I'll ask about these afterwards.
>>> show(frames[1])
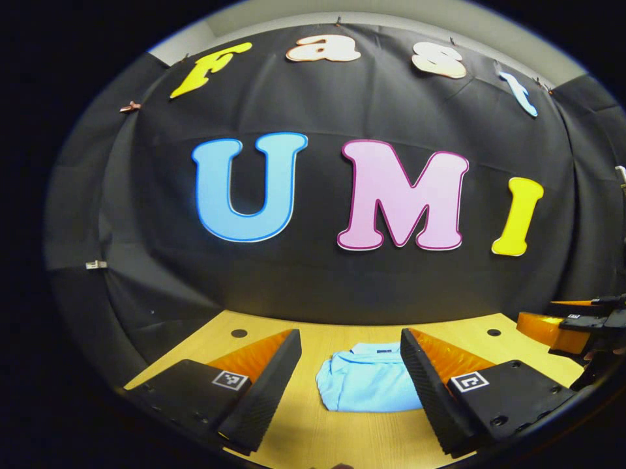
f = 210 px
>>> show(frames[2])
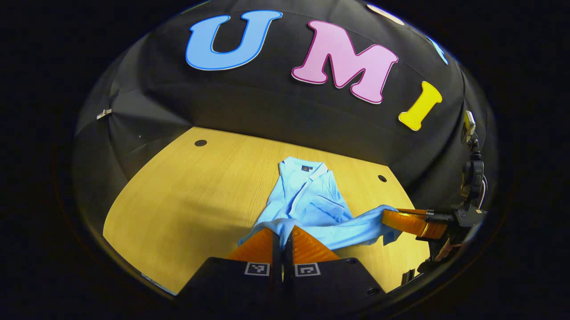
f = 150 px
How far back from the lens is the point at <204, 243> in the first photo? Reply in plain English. Depth: 0.556 meters.
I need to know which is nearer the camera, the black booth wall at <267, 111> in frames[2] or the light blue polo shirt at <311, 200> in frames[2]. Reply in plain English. It looks like the light blue polo shirt is nearer.
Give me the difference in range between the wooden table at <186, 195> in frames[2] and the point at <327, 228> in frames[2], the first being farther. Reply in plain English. The gap is 0.164 meters.
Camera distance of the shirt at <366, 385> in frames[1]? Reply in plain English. Around 0.335 meters.
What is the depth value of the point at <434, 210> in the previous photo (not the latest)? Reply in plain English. Roughly 0.455 meters.
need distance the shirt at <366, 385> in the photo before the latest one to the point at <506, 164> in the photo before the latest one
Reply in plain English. About 0.796 meters.
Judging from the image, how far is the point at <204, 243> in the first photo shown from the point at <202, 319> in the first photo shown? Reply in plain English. approx 0.356 meters
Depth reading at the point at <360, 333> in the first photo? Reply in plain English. Looks like 0.569 meters.
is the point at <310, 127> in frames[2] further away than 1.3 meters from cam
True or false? False.
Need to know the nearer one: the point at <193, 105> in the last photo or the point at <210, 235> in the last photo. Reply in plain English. Looks like the point at <210, 235> in the last photo.
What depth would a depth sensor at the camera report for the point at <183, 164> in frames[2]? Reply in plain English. About 0.404 meters.
